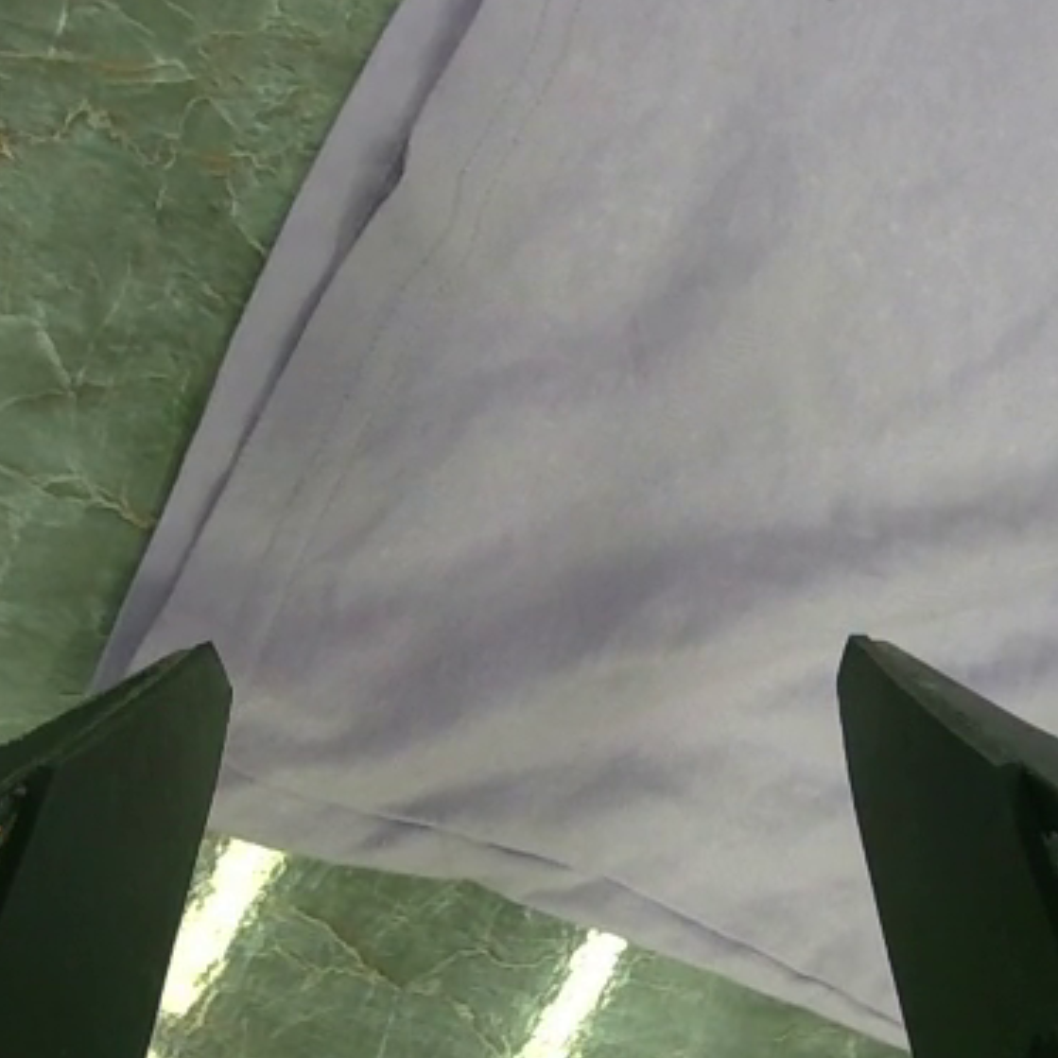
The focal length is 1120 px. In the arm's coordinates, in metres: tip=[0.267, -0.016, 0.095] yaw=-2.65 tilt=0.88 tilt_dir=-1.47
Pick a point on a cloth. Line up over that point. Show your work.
Cloth: pixel (812, 248)
Where the gripper would land: (358, 593)
Error right in the image ≈ 0.109 m
Error up in the image ≈ 0.076 m
Image right, in the arm's axes = (cos(yaw), sin(yaw)) = (cos(-2.65), sin(-2.65)) = (-0.882, -0.472)
Image up, in the arm's axes = (-sin(yaw), cos(yaw)) = (0.472, -0.882)
Move = error right * image right + error up * image up = 0.109 * (-0.882, -0.472) + 0.076 * (0.472, -0.882) = (-0.060, -0.118) m
New position = tip + move = (0.267, -0.016) + (-0.060, -0.118) = (0.207, -0.134) m
Length of the move = sqrt((-0.060)^2 + (-0.118)^2) = 0.132 m
Lined up before the move (within 0.02 m)? 0.132 >= 0.02, so no
